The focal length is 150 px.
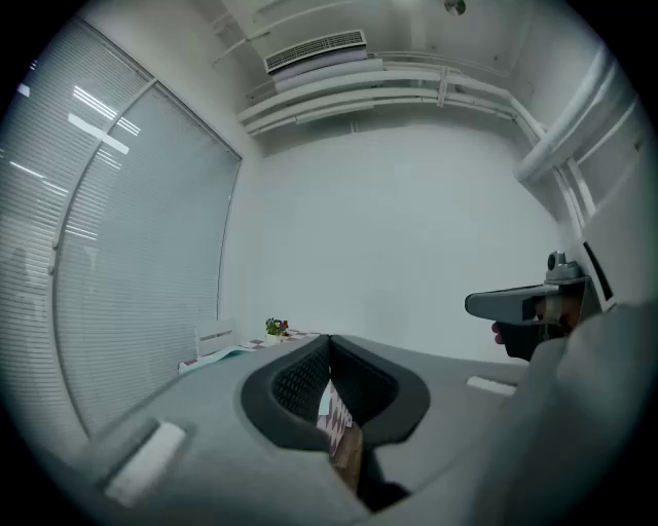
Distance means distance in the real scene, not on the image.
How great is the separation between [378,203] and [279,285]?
991 millimetres

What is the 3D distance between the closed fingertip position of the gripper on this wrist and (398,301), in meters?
0.98

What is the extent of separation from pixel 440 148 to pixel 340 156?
92.1 centimetres

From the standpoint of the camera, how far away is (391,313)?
952mm

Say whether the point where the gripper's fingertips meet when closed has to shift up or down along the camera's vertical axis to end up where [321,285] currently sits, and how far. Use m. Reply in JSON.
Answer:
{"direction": "down", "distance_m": 0.118}

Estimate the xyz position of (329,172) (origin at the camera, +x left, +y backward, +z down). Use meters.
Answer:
(-0.019, -1.253, -0.786)

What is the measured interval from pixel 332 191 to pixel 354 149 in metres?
0.50

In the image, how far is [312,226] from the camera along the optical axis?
1.20 meters

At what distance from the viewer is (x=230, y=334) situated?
1047mm

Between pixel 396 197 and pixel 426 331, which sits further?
pixel 396 197

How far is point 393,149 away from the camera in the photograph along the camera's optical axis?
113.3 cm

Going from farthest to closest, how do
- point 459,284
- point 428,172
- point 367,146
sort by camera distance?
1. point 367,146
2. point 428,172
3. point 459,284

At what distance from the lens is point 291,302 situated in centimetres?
113.9

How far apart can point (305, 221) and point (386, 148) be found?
976 mm

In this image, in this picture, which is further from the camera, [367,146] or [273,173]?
[273,173]

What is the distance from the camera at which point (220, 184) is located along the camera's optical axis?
41.33 inches

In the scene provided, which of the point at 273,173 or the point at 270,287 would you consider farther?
the point at 273,173

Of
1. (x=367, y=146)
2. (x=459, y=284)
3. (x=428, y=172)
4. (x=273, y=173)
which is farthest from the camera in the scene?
(x=273, y=173)

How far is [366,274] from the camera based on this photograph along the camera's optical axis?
1035mm

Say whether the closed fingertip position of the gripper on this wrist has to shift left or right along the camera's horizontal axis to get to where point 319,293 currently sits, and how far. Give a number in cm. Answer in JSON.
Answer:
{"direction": "left", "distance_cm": 6.7}

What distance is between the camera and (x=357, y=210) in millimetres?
1128

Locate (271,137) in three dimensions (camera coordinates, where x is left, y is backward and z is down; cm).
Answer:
(69.6, -158.3, -156.5)

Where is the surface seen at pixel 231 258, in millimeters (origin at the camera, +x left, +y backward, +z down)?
(792, -1170, -24)

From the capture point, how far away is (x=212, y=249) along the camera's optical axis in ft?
3.31

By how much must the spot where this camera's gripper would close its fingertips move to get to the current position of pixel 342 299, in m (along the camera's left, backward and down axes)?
(-0.099, -0.938, 0.211)

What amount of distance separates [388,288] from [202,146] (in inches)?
67.90

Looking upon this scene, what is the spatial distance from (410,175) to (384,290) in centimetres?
93.1
